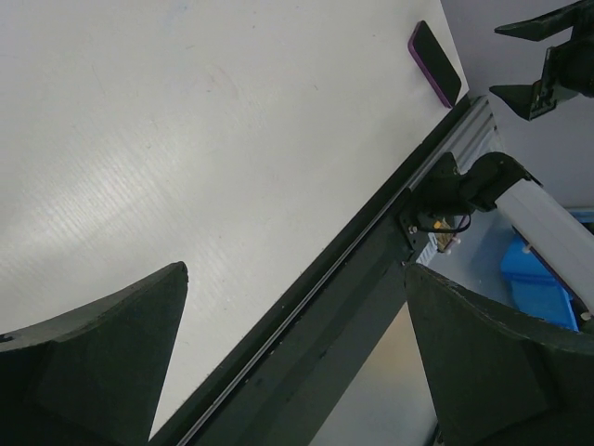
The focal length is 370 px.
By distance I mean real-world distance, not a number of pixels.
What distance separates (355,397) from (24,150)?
45.6 cm

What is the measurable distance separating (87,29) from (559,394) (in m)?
0.370

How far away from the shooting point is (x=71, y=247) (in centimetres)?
28.6

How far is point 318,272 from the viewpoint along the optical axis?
458 mm

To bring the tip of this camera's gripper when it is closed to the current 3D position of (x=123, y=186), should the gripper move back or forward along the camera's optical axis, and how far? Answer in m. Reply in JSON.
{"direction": "forward", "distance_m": 0.161}

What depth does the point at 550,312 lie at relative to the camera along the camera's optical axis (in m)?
0.757

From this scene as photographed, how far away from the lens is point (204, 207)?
1.174 ft

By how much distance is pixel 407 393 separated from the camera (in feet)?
1.859

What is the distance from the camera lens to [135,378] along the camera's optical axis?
4.07 inches

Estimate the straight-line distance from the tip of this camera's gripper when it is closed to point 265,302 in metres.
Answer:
0.265

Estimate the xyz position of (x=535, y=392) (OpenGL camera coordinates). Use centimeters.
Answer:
(4.4, -3.0, -6.7)

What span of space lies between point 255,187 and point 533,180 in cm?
36.2

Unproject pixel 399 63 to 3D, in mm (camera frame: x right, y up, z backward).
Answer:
(156, 256, -562)

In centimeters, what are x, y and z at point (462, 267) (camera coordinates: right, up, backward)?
(30.6, -7.2, -68.0)

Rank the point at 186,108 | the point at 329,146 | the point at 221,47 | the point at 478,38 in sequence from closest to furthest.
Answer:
the point at 186,108 < the point at 221,47 < the point at 329,146 < the point at 478,38

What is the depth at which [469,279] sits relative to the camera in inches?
27.37

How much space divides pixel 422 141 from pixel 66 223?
525mm

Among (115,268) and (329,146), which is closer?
(115,268)

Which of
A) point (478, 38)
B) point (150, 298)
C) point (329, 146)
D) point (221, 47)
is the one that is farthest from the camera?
point (478, 38)

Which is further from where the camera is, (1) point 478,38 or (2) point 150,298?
(1) point 478,38

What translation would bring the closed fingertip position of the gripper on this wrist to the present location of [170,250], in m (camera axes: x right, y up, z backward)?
(-0.118, -0.003, -0.187)

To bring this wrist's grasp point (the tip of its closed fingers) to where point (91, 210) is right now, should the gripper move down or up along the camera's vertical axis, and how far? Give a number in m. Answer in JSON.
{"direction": "up", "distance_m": 0.032}

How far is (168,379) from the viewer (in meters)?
0.335

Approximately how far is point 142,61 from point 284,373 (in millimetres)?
350

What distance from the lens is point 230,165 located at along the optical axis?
1.234 ft

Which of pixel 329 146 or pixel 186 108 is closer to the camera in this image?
pixel 186 108

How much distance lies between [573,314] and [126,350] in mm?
873
